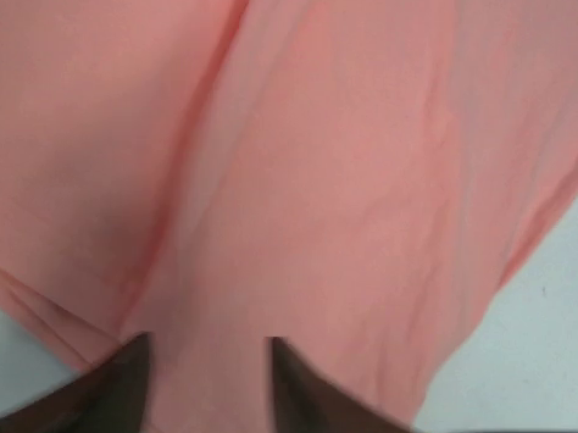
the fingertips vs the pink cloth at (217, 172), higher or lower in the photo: lower
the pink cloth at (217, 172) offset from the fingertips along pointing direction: 8.6 cm
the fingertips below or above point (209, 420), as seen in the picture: above
